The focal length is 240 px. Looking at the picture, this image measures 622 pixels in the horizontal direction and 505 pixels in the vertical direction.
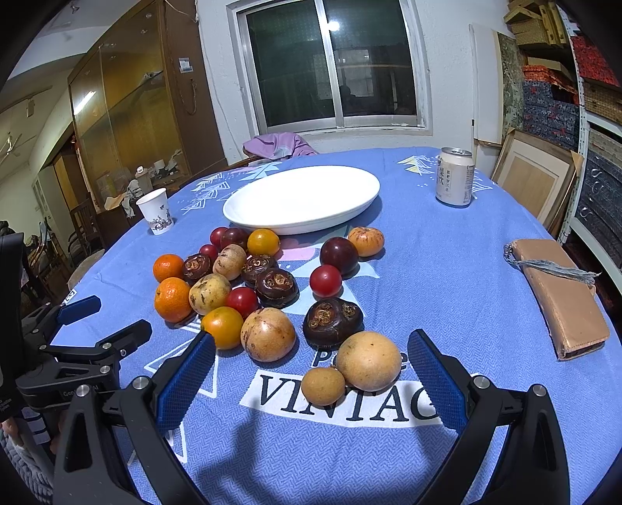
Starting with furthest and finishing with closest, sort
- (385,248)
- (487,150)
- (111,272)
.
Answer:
(487,150) → (111,272) → (385,248)

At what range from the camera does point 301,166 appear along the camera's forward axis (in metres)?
0.59

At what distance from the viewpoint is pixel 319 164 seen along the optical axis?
1.919ft

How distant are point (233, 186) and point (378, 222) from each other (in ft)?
1.37

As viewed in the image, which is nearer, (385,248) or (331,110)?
(385,248)

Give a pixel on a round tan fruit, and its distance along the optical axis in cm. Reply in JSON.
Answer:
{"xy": [368, 366], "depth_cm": 13.7}

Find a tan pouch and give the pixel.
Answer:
(560, 295)

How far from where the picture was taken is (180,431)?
5.03 inches

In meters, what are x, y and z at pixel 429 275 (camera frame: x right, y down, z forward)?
(0.120, 0.011, 0.226)

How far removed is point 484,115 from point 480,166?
1.174 feet

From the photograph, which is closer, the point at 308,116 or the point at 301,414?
the point at 301,414

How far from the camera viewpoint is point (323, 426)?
13.0cm

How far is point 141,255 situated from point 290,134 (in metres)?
1.04

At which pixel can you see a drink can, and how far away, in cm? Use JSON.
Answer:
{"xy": [454, 181], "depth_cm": 31.1}

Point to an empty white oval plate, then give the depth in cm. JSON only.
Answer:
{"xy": [301, 200], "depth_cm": 41.0}

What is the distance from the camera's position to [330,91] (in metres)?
1.25

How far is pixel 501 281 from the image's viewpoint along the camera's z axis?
0.20 m

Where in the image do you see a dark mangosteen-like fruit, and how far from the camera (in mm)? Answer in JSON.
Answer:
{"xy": [332, 322], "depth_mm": 176}

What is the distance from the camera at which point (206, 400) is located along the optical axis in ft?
0.50

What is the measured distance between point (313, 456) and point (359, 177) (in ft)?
1.35

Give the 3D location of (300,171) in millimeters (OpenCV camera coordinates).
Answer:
(-26, -196, 475)

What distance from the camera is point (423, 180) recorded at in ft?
1.43
